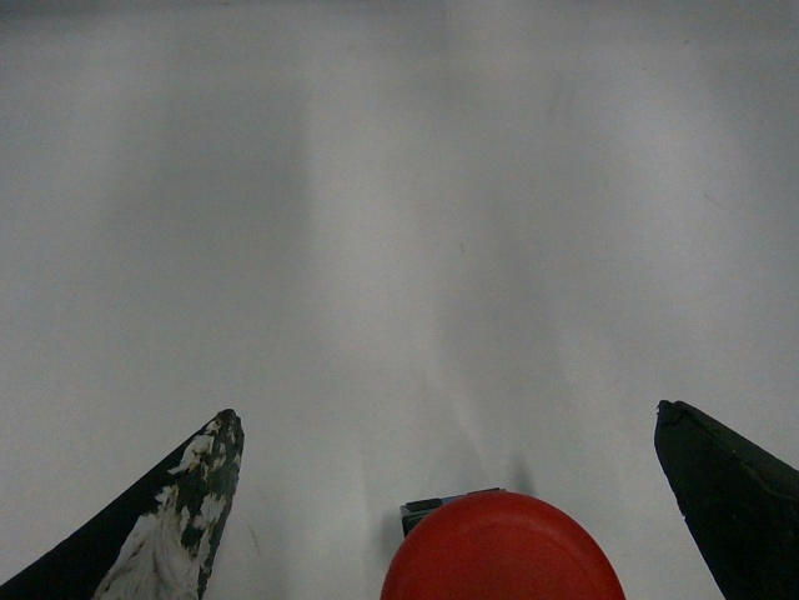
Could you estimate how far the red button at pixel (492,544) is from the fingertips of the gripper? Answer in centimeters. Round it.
3cm

